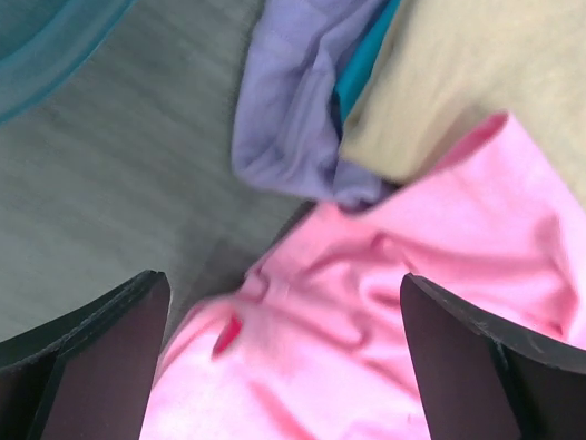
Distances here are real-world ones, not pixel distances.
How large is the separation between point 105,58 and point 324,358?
166 millimetres

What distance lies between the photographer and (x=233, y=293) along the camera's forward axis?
0.209 meters

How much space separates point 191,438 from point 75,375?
0.152 metres

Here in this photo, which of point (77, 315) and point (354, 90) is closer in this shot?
point (77, 315)

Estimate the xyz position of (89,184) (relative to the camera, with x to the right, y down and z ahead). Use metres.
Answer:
(-0.086, -0.015, 0.184)

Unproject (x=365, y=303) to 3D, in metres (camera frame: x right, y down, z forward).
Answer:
(0.035, 0.040, 0.211)

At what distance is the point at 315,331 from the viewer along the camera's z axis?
0.215 m

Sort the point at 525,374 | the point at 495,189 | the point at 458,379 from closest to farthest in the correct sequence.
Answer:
the point at 525,374
the point at 458,379
the point at 495,189

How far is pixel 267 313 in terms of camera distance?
211 mm

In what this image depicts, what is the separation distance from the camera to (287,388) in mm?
216

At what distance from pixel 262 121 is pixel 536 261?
143mm

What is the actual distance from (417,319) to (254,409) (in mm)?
125

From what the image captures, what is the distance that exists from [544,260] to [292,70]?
14.4 centimetres

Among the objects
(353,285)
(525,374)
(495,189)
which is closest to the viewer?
(525,374)

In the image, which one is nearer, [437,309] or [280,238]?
[437,309]

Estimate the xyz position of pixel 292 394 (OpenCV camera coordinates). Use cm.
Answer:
(0.0, 8.8, 21.7)

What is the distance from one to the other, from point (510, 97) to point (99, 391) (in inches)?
7.12

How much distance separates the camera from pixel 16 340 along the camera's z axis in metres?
0.087

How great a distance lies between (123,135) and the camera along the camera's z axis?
0.186m

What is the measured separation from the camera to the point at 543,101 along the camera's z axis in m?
0.185

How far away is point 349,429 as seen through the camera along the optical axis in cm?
22.3

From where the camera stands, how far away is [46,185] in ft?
0.586
